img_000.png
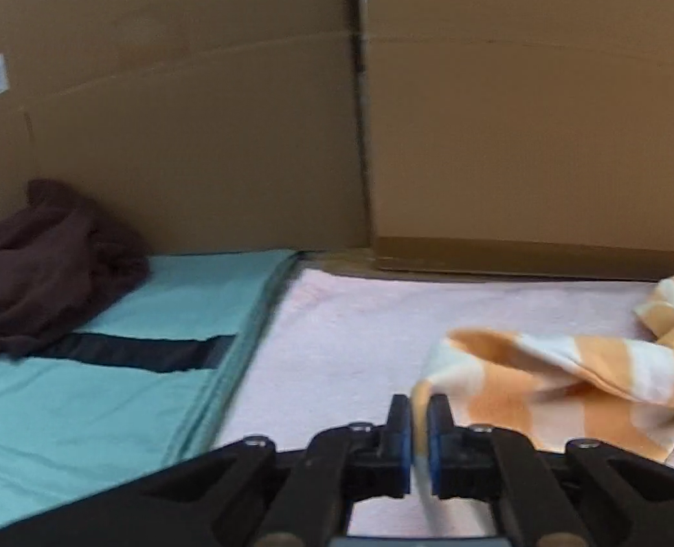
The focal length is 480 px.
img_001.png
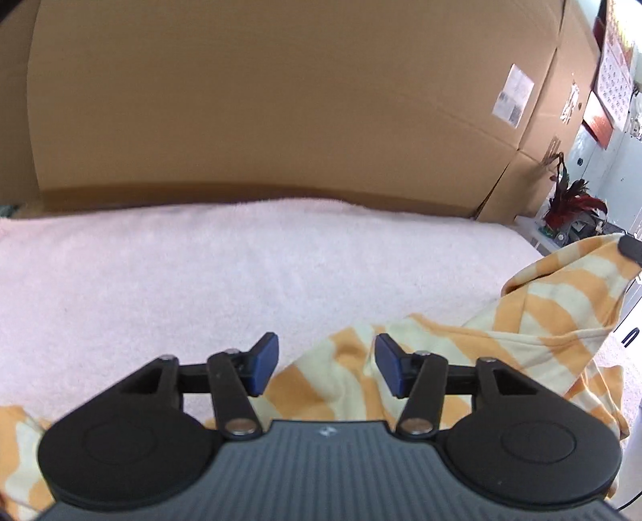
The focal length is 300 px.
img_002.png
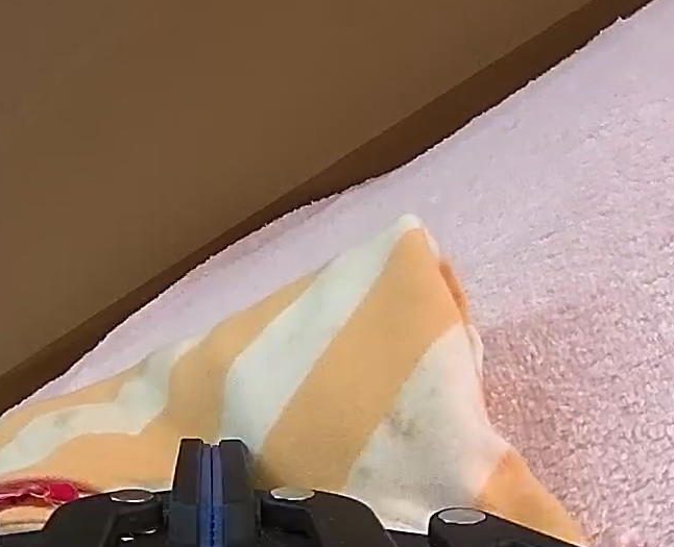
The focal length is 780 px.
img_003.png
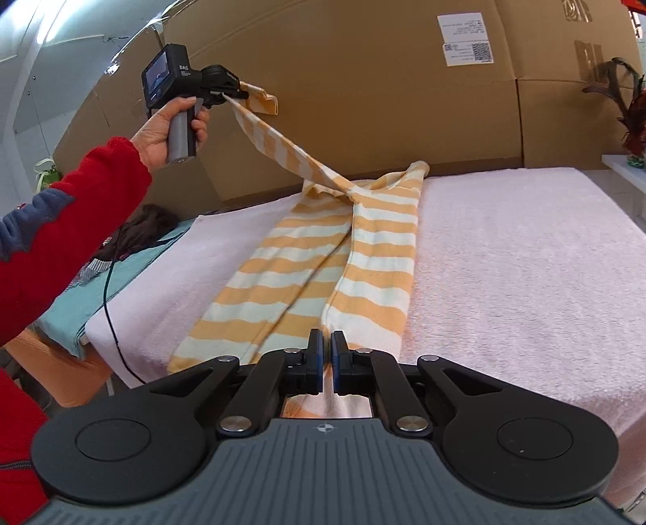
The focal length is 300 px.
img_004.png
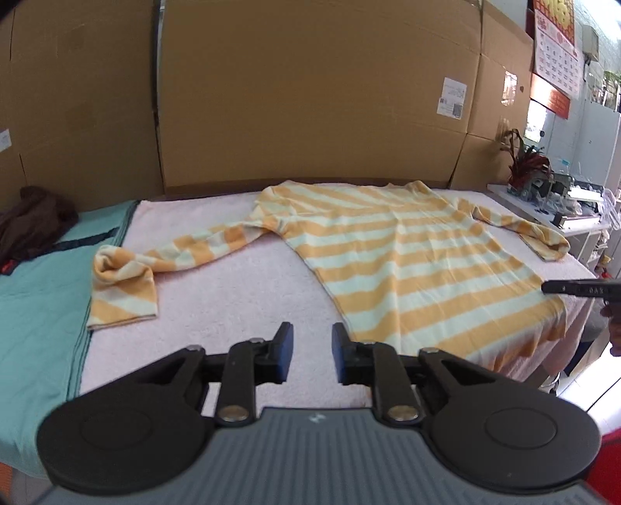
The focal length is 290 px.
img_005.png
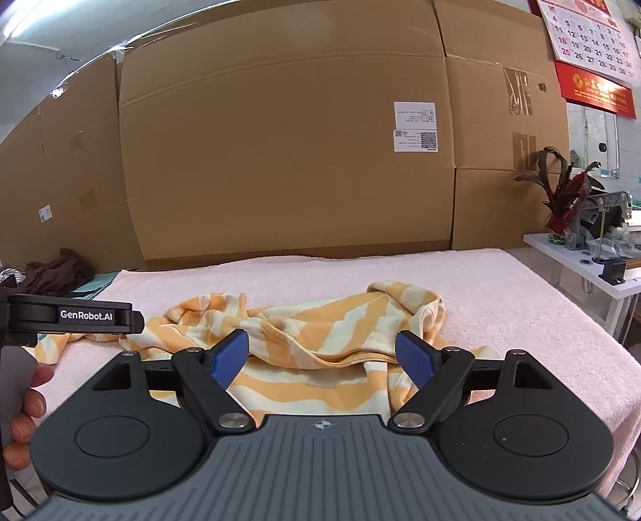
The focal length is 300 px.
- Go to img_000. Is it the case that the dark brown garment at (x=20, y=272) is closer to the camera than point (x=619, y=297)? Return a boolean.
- False
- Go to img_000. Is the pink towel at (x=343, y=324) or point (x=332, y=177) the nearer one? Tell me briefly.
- The closer one is the pink towel at (x=343, y=324).
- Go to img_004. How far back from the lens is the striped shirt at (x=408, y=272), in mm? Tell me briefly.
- Maybe 350 mm.
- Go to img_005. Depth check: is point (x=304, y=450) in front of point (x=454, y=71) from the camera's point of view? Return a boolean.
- True
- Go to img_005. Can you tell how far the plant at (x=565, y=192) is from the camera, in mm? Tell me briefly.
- I'd say 400 mm.
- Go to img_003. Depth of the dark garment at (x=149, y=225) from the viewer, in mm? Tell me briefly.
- I'd estimate 716 mm.
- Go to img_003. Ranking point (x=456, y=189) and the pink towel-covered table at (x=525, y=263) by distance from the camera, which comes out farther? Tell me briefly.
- Farther: point (x=456, y=189)
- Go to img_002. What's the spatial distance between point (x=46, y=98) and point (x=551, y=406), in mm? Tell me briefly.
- Roughly 401 mm.
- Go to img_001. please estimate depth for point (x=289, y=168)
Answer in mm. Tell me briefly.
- Roughly 312 mm.
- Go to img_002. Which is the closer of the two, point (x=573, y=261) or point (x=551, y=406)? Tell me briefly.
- Point (x=551, y=406) sits closer.
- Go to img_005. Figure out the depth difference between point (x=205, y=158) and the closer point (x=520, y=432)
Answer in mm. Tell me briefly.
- By about 434 mm.
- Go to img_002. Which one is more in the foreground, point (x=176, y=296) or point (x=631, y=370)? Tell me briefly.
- That's point (x=631, y=370).
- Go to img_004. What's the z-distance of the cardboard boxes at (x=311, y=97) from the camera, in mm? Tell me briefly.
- Maybe 466 mm.
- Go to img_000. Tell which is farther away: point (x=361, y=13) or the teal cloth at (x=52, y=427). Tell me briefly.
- Point (x=361, y=13) is more distant.
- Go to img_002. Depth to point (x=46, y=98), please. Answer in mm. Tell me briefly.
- About 458 mm.
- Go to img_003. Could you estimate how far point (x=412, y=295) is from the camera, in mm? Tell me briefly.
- It's roughly 242 mm from the lens.
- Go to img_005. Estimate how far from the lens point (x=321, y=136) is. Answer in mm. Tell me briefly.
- About 463 mm.
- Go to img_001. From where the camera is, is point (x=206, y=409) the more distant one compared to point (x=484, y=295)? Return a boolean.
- False
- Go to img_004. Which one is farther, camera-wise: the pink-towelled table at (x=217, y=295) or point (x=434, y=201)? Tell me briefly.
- Farther: point (x=434, y=201)
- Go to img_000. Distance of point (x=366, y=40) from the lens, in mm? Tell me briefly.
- Roughly 269 mm.
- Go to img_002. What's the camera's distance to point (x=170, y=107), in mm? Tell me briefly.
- It's 458 mm away.
